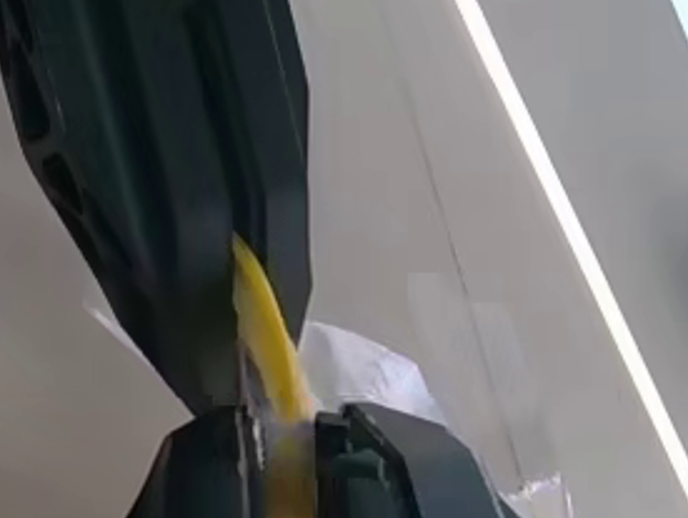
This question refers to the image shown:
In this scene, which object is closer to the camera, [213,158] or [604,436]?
[213,158]

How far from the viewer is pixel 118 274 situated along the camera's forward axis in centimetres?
12.2

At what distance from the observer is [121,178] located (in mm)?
118

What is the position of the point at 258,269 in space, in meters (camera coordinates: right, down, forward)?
(-0.011, 0.001, 0.121)

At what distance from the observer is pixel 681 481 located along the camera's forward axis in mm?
432

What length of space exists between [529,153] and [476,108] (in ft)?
0.126

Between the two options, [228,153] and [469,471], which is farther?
[228,153]

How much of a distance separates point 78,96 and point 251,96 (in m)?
0.021

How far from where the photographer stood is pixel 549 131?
0.489m

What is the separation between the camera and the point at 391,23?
0.408 m

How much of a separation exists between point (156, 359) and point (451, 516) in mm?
65

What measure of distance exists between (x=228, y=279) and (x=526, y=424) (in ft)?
0.800

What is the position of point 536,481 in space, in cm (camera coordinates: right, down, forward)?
(6.3, 7.4, 33.5)

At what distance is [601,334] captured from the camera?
435 millimetres

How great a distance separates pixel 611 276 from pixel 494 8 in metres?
0.141

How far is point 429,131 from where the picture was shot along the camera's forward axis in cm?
39.3

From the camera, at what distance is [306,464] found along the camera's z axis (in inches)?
3.49

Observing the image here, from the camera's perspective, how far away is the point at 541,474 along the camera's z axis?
1.114 ft

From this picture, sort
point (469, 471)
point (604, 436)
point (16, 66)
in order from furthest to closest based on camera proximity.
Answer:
1. point (604, 436)
2. point (16, 66)
3. point (469, 471)

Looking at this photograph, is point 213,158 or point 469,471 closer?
point 469,471

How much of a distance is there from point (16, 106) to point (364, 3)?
0.290m

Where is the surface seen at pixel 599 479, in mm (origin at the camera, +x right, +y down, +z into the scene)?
(93, 81, 373)

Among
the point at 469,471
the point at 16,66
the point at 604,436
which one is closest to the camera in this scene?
the point at 469,471
